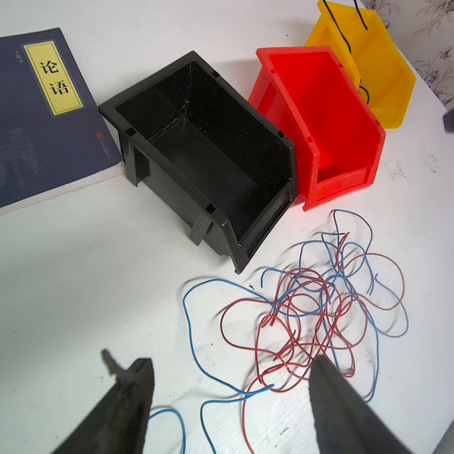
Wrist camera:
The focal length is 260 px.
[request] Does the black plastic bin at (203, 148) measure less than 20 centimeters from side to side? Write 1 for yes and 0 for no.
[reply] 1
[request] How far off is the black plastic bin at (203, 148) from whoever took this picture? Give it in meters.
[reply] ~0.315 meters
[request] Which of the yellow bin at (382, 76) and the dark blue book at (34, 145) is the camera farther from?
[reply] the yellow bin
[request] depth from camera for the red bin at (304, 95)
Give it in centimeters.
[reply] ~38.7 centimeters
